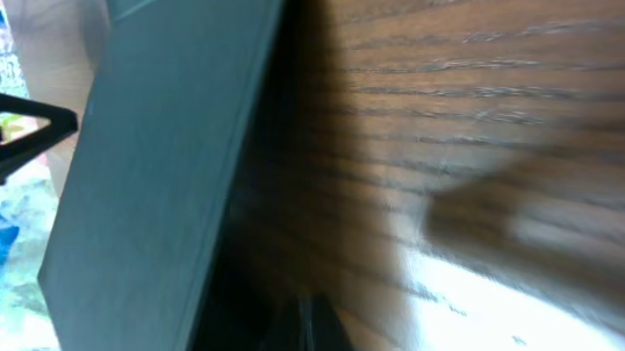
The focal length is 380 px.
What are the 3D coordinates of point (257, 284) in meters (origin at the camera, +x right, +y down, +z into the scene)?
(-0.027, 0.053, 0.181)

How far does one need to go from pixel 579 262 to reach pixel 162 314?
0.107 metres

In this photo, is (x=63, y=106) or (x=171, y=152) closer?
(x=171, y=152)

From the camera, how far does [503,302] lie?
0.293ft

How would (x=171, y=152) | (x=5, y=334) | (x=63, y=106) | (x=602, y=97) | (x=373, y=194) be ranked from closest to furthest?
(x=602, y=97)
(x=373, y=194)
(x=171, y=152)
(x=63, y=106)
(x=5, y=334)

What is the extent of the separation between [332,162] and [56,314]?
175 mm

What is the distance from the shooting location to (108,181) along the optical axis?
0.580 ft

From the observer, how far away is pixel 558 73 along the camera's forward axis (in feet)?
0.233

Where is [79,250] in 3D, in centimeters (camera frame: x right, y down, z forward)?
(-11.8, 3.8, 18.5)

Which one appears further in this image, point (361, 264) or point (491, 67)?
point (361, 264)

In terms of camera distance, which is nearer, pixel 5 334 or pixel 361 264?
pixel 361 264

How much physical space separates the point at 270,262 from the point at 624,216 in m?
0.126

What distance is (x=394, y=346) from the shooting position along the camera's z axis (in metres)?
0.120

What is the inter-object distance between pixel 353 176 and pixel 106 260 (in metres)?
0.113

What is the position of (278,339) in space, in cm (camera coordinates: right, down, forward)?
(-0.6, 3.1, 7.0)

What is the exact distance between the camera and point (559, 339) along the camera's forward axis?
0.082 metres

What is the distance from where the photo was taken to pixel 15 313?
0.985 m

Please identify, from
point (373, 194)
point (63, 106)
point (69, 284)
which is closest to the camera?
point (373, 194)

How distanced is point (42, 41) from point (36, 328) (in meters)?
0.923

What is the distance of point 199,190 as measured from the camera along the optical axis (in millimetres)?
112

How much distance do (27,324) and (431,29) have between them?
1.303 m

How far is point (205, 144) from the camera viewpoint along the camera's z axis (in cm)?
11.5

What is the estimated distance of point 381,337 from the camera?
0.124 meters
